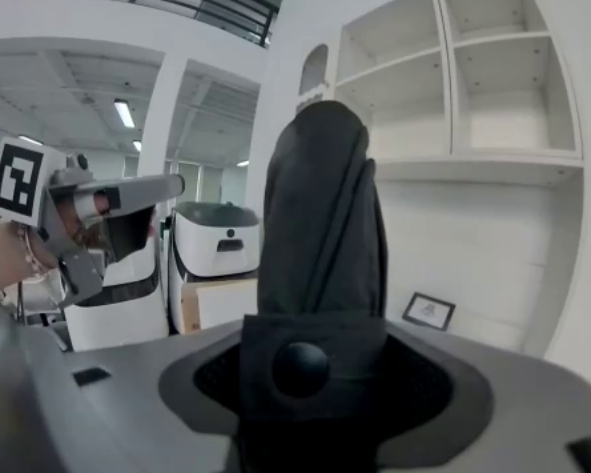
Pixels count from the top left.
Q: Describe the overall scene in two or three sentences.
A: A folded black fabric item with a strap and a round snap is held upright in the gripper in the foreground. Behind it are white walls and white shelving, with a small framed picture on the right. On the left, a hand is in another gripper device with a black-and-white marker, near some white machines with dark tops.
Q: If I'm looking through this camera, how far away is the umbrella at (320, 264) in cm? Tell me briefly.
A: Close to 9.4 cm.
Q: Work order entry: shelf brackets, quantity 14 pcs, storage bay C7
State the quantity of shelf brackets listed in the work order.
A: 14 pcs
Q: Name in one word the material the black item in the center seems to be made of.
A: Fabric
